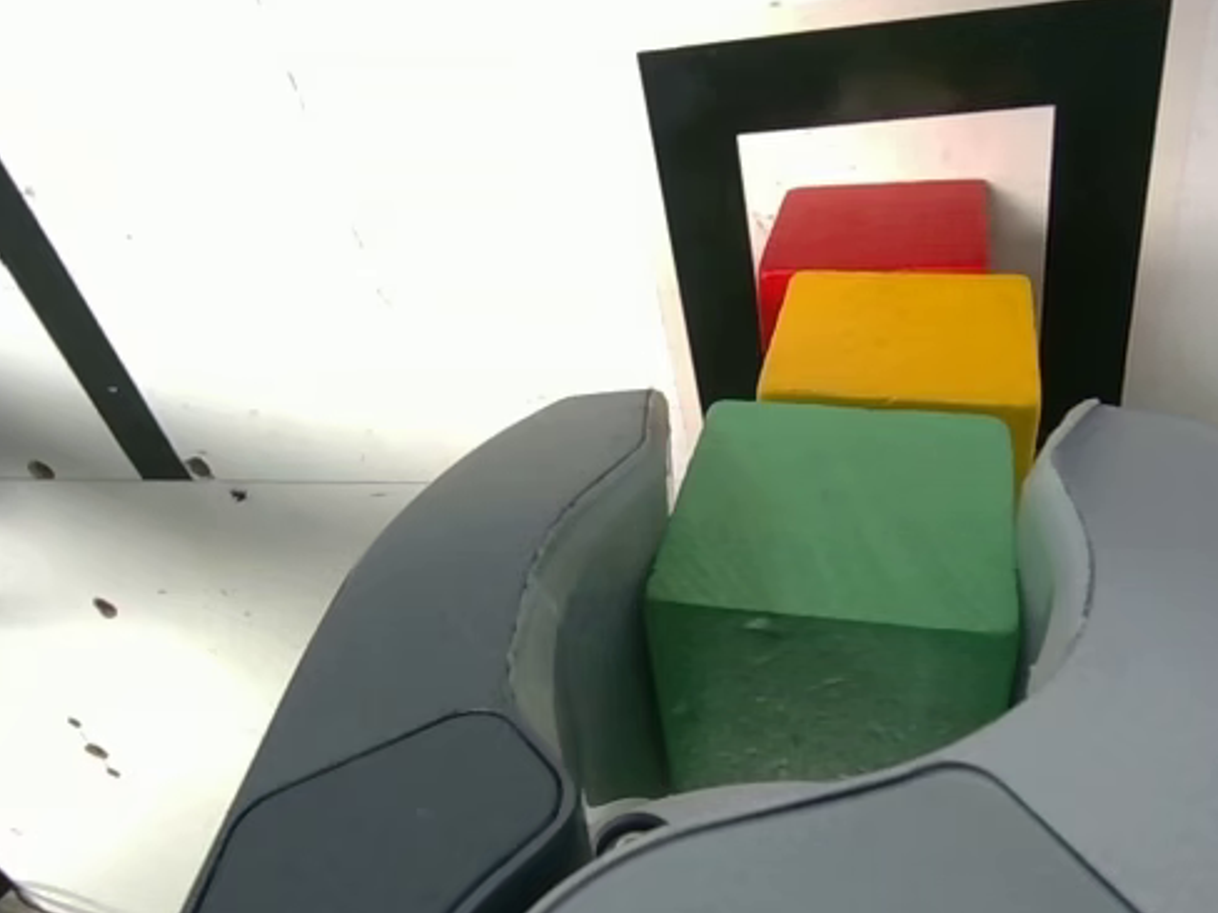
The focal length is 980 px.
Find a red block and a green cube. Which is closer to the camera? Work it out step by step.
Red block: at (907, 225), depth ≈ 18.2 cm
Green cube: at (829, 607), depth ≈ 9.9 cm
Compare the depths: 9.9 < 18.2
Answer: green cube
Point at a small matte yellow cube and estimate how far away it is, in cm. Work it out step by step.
Pixel: (907, 340)
Opposite edges: (784, 306), (1040, 382)
Size in the image = √((1040 - 784)² + (382 - 306)²) = 267 px
Physical size ≈ 4.3 cm
Distance = focal length · physical size / size in the image = 980 · 4.3 / 267 = 15.8 cm
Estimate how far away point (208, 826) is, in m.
0.46
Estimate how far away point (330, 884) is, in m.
0.07
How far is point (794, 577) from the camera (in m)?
0.10
